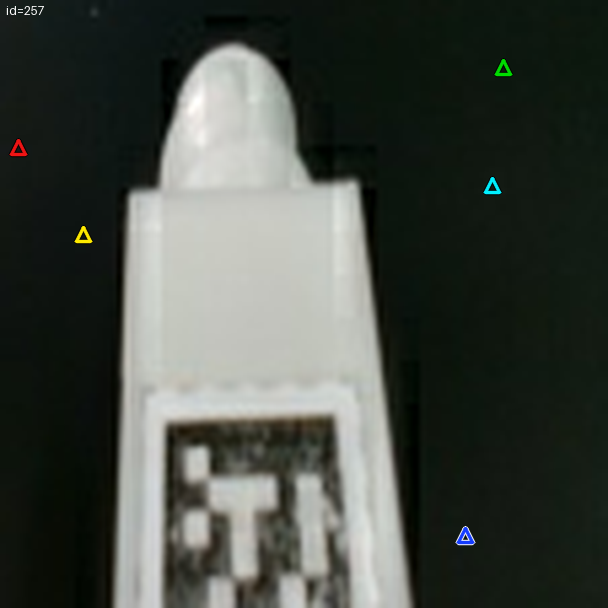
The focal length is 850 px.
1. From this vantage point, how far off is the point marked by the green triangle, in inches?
approximately 7 inches
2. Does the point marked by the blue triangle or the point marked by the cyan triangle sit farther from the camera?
the point marked by the cyan triangle
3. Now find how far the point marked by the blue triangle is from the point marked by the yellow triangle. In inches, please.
approximately 3 inches
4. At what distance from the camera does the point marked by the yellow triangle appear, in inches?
approximately 6 inches
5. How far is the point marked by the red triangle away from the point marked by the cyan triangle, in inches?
approximately 3 inches
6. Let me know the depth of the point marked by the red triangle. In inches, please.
approximately 6 inches
